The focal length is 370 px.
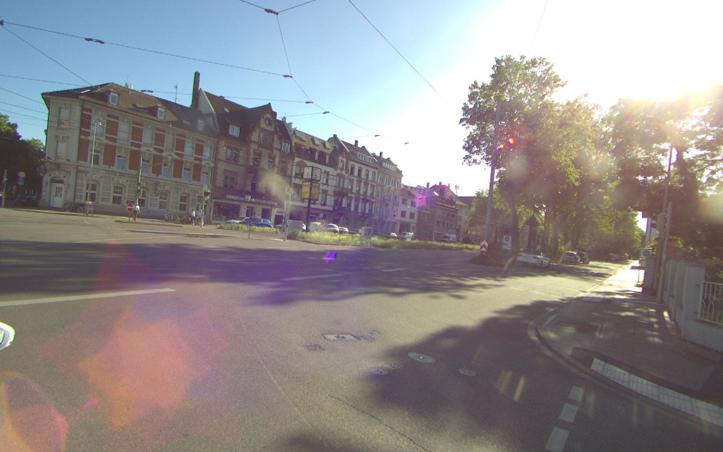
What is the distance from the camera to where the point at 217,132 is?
50.4m

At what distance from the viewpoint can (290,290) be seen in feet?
27.3

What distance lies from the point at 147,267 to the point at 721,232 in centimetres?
2378

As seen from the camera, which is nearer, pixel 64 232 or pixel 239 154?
pixel 64 232

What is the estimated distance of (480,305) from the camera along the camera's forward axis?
9748 mm

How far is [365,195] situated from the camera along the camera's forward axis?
3093 inches

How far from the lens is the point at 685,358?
614cm

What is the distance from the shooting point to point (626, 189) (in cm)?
1984

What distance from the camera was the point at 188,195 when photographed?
48046 millimetres

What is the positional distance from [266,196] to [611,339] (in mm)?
54383

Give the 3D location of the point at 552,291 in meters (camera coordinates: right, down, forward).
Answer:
(7.63, 2.15, 14.93)

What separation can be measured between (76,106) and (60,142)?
3.99 metres

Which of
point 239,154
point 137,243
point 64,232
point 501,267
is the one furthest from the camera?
point 239,154

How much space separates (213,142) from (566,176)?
42.4 metres

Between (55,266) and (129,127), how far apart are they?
136 ft

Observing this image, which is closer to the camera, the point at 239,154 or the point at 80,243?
the point at 80,243

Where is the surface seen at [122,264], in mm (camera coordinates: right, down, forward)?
(-5822, 658, 9011)

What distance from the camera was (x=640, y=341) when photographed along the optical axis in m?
6.94

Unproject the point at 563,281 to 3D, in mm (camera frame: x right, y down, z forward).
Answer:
(11321, 2462, 20945)

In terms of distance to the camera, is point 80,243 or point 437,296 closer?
point 437,296

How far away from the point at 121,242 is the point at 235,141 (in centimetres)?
4192

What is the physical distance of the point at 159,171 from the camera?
4486 centimetres

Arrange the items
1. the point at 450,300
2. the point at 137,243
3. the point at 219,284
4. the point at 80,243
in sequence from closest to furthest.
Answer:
the point at 219,284 → the point at 450,300 → the point at 80,243 → the point at 137,243
